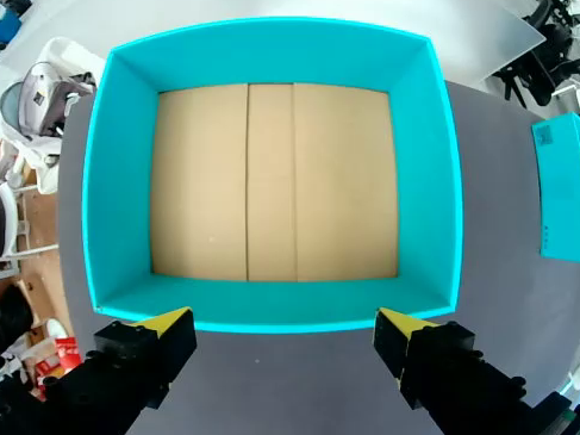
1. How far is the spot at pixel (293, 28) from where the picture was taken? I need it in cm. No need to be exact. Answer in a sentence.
The spot at pixel (293, 28) has a depth from the camera of 21 centimetres.
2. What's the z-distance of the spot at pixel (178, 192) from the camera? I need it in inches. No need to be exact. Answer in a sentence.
From where the picture was taken, the spot at pixel (178, 192) is about 13 inches away.
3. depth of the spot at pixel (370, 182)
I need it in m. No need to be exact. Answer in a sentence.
The spot at pixel (370, 182) sits 0.33 metres from the camera.
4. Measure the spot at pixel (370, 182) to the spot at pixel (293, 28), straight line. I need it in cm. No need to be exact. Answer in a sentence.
Measured in 3D, the distance from the spot at pixel (370, 182) to the spot at pixel (293, 28) is 22 centimetres.
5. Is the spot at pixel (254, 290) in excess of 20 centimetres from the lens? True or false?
True.
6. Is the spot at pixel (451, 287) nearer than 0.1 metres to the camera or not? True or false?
False.
